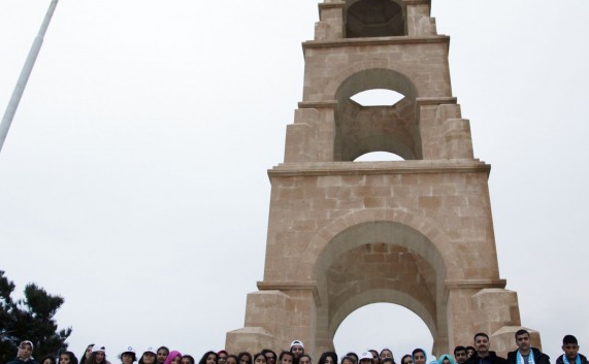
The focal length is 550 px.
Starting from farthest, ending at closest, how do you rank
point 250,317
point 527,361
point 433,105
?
1. point 433,105
2. point 250,317
3. point 527,361

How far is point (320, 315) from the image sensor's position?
52.9ft

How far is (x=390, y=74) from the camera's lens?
50.0ft

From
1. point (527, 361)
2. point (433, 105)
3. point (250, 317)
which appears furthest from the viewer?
point (433, 105)

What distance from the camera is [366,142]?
17862mm

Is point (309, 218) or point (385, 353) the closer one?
point (385, 353)

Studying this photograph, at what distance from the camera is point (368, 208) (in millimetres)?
12244

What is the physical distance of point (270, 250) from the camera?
12.1 meters

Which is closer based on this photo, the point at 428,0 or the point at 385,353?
the point at 385,353

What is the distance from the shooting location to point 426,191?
1227cm

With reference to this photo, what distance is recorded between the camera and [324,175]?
12.8m

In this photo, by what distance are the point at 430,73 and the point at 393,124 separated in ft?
8.98

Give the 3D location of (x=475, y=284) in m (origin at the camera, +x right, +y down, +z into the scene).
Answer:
(3.64, 2.05, 11.03)

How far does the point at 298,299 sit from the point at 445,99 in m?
6.55

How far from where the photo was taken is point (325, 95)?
1486cm

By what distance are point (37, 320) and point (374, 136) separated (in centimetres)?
1753

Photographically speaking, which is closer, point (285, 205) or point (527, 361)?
point (527, 361)

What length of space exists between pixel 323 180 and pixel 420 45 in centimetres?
544

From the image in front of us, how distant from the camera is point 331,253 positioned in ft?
41.3

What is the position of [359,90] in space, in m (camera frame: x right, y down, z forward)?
(1.92, -2.70, 16.06)

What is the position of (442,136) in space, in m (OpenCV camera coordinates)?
(3.68, -1.13, 13.55)

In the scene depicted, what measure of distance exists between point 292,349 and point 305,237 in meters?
3.83

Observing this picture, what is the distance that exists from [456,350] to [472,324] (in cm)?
225
